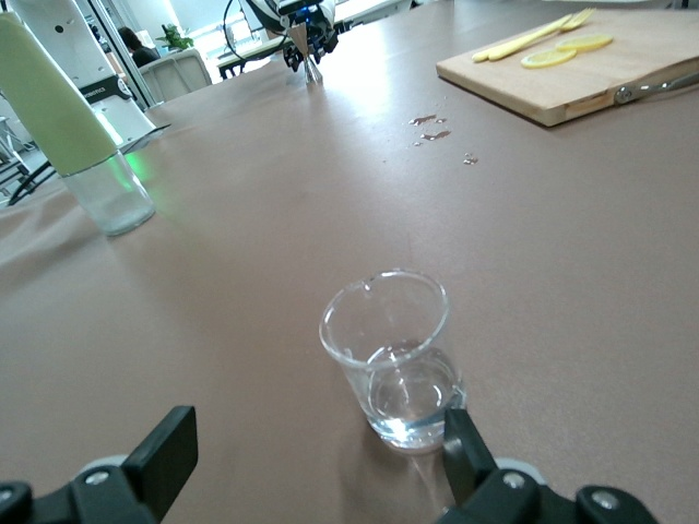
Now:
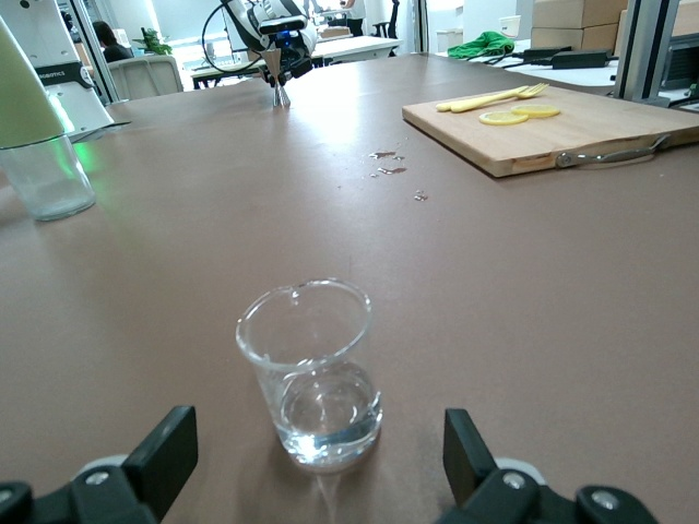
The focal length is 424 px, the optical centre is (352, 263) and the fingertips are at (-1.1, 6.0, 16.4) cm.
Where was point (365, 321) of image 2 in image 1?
[443, 309]
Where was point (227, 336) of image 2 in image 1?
[303, 328]
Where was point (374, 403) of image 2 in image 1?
[457, 383]
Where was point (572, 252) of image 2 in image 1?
[645, 199]
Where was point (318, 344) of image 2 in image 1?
[395, 331]
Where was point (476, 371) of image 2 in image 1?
[556, 340]
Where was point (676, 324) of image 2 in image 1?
out of view
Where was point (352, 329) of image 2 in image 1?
[430, 316]
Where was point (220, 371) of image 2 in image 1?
[302, 364]
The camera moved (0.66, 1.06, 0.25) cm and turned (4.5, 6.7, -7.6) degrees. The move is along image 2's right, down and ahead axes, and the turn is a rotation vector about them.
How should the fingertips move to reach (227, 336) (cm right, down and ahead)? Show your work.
Same point in image 1: (303, 328)
Lens distortion: small, but the shift is too small to rely on once the turn is undone
Depth by eye: about 24.4 cm
Right of the camera = (x - centre x) * depth / focal length = (227 - 352) * 24.4 / 424 = -7.2 cm
Down from the camera = (y - centre y) * depth / focal length = (336 - 263) * 24.4 / 424 = 4.2 cm
From the fingertips = (right, down, depth) - fingertips = (-7.2, 4.2, 24.4) - (-1.1, 6.0, 16.4) = (-6.1, -1.8, 8.0) cm
Would closing now pinch that exact spot? no
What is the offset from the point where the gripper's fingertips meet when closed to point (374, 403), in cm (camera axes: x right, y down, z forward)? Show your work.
Same point in image 1: (457, 383)
Lens distortion: small
Corrected for the turn = (457, 383) rotated by (-4.5, -6.7, 7.6) degrees = (389, 427)
Disparity in y = 427 - 403 = 24 px
Pixels from centre = 427 - 263 = 164 px
Depth = (focal length * move down - pixels from centre * move ahead) / disparity = (424 * 1.06 - 164 * 0.25) / 24 = (449.44 - 41) / 24 = 408.44 / 24 = 17.0 cm
Right of the camera = (x - centre x) * depth / focal length = (374 - 352) * 17.0 / 424 = 0.9 cm
Down from the camera = (y - centre y) * depth / focal length = (403 - 263) * 17.0 / 424 = 5.6 cm
From the fingertips = (right, down, depth) - fingertips = (0.9, 5.6, 17.0) - (-1.1, 6.0, 16.4) = (2.0, -0.4, 0.6) cm
Would closing now pinch that exact spot? maybe
